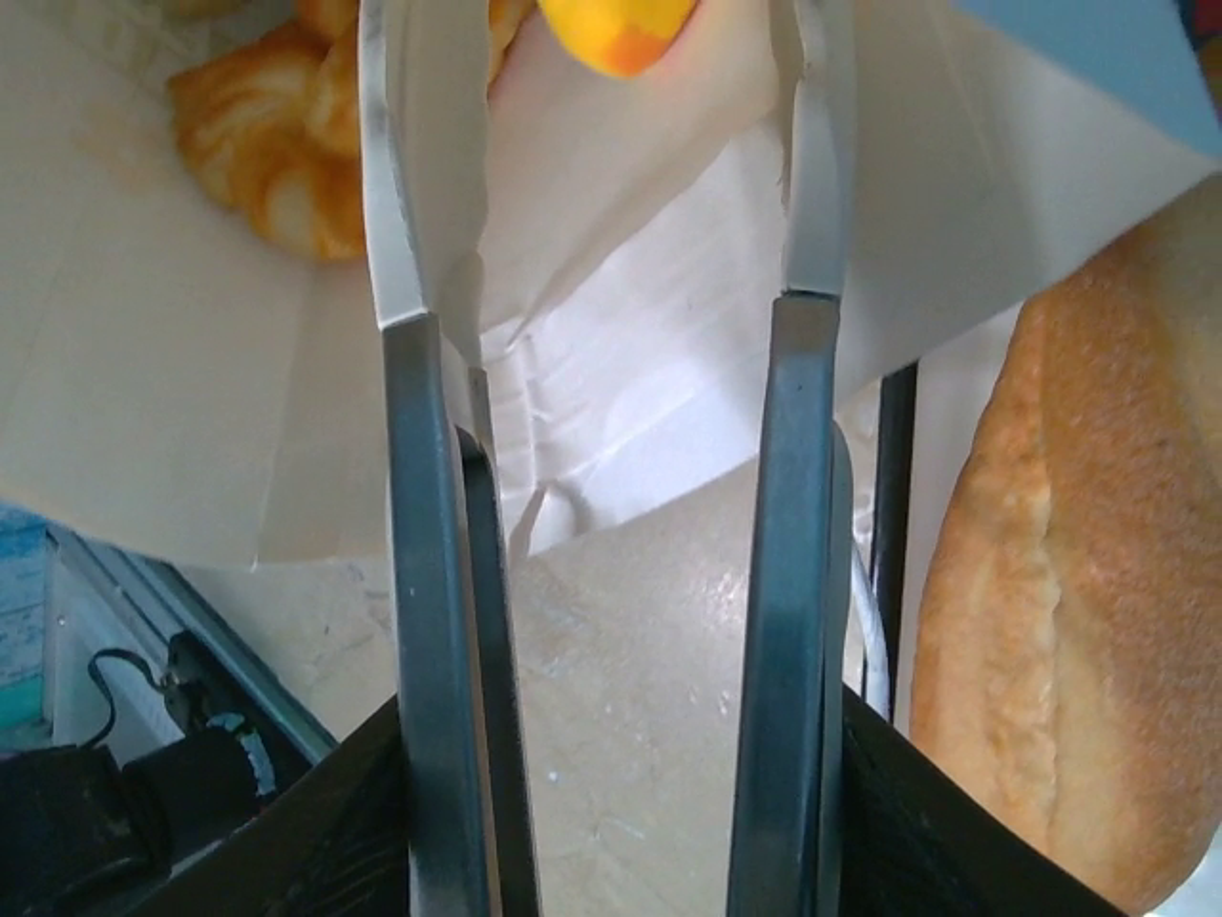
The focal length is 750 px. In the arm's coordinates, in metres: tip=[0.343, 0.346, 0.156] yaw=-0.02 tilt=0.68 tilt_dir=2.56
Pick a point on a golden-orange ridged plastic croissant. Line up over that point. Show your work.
Golden-orange ridged plastic croissant: at (264, 115)
Where the gripper would land: (622, 709)
Offset right in the picture ≈ -0.146 m
Offset up in the picture ≈ 0.109 m
Picture right, in the arm's axes = (cos(yaw), sin(yaw)) = (cos(-0.02), sin(-0.02)) = (1.000, -0.020)
Picture up, in the arm's axes = (-sin(yaw), cos(yaw)) = (0.020, 1.000)
Move = offset right × picture right + offset up × picture up = -0.146 × (1.000, -0.020) + 0.109 × (0.020, 1.000) = (-0.144, 0.112) m
New position = tip + move = (0.343, 0.346) + (-0.144, 0.112) = (0.199, 0.458) m
Distance to move = √((-0.144)² + 0.112²) = 0.182 m
Lined up already (within 0.02 m)? 0.182 ≥ 0.02, so no
